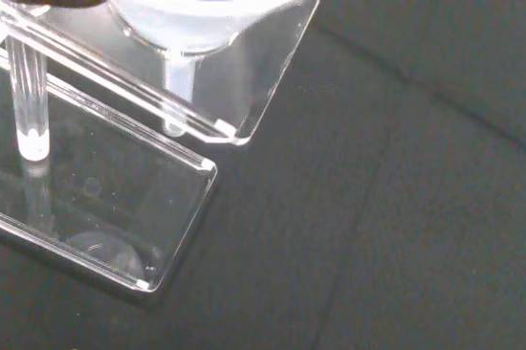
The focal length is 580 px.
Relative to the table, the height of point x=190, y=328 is 0.000 m.
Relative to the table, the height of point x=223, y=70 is 0.184 m.
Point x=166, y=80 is 0.184 m above the table.
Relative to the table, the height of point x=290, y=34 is 0.185 m.
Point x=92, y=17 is 0.186 m above the table.
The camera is 0.351 m above the table.
